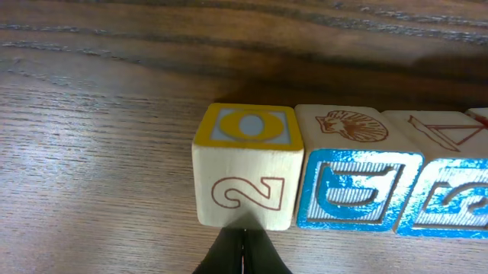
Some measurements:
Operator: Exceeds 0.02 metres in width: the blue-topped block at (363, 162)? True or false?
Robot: True
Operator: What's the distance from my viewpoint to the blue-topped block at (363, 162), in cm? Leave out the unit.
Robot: 6.5
